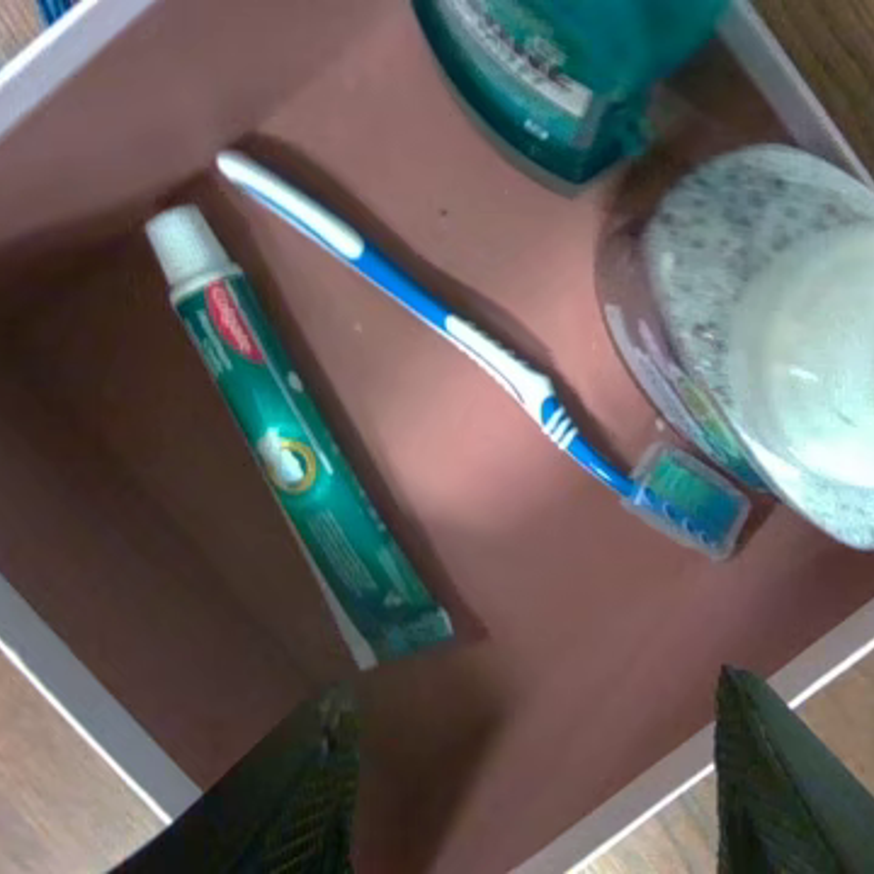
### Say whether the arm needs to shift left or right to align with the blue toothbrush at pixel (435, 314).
Left

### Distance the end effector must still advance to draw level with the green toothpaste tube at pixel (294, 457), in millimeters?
About 132 mm

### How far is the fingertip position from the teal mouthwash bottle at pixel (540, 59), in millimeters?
About 110 mm

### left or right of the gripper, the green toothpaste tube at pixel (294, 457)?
Left

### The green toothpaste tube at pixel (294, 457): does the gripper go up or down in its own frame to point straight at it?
Down

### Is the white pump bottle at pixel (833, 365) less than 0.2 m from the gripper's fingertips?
Yes

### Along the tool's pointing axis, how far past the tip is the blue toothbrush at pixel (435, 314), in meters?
About 0.156 m

